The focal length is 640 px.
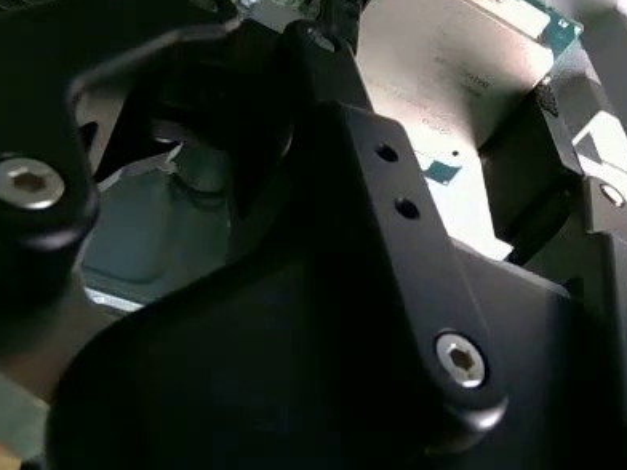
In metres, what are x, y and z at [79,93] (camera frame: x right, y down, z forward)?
(-0.029, -0.018, 0.080)

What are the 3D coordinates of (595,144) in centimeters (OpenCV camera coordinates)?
(19.4, -6.1, 41.4)

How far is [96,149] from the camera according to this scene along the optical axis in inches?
3.68

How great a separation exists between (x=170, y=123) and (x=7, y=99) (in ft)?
0.114

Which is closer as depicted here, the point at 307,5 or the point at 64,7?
the point at 64,7

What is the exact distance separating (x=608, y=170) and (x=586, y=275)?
0.378m

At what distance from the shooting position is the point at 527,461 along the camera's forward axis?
7.1cm

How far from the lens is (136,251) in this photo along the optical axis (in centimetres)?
33.1

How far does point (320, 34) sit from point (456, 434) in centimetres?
7.5

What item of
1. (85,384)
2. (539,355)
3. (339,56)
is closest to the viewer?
(85,384)

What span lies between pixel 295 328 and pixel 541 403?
0.032 m

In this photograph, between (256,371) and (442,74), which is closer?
(256,371)

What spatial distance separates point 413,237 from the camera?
7.8 centimetres

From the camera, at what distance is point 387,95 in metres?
0.145

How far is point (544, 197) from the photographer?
5.16 inches

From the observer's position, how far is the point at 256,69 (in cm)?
10.9

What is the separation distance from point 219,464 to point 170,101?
0.064 metres

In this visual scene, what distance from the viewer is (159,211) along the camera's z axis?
14.12 inches

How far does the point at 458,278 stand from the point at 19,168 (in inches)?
1.95

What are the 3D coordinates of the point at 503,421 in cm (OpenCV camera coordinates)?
(2.2, 2.1, 7.3)

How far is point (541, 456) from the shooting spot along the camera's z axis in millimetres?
72

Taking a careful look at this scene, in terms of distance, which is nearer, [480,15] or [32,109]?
[32,109]

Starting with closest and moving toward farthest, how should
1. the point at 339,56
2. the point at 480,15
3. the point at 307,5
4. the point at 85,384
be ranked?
the point at 85,384
the point at 339,56
the point at 480,15
the point at 307,5
